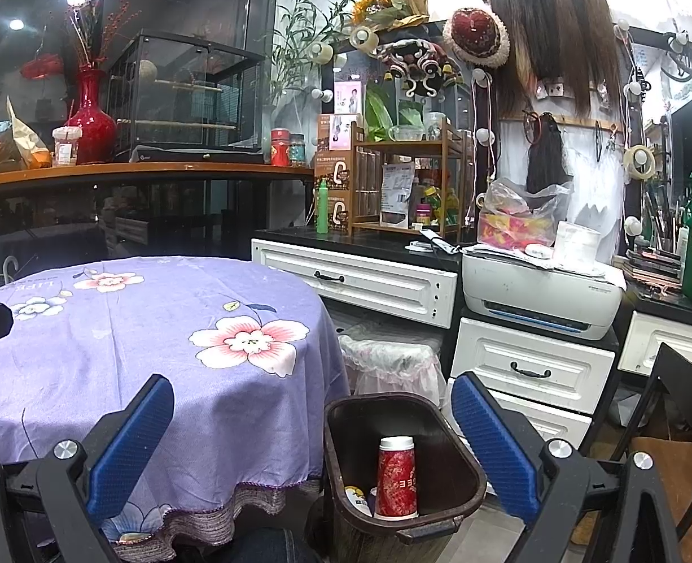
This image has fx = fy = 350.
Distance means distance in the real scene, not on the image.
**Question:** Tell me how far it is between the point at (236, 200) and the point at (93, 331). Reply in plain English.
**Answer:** I get 1.57 m.

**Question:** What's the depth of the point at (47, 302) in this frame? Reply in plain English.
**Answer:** It's 0.48 m away.

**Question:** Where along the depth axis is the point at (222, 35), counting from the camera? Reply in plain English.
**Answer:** About 1.62 m.

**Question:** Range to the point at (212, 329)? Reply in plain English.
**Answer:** That's 0.46 m.

